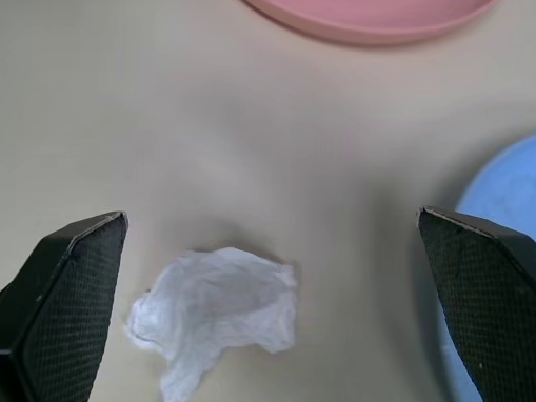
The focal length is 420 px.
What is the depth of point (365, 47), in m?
0.226
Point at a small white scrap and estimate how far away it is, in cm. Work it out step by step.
Position in the image: (226, 298)
Edges: (143, 349), (293, 272)
Size in the image = sqrt((293 - 143)^2 + (349 - 272)^2) = 169 px
Real size ≈ 6.4 cm
Distance = focal length * real size / size in the image = 420 * 6.4 / 169 = 15.9 cm
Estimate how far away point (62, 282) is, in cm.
6.6
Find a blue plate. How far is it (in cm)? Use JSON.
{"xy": [521, 191], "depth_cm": 18.3}
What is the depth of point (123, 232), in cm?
10.2
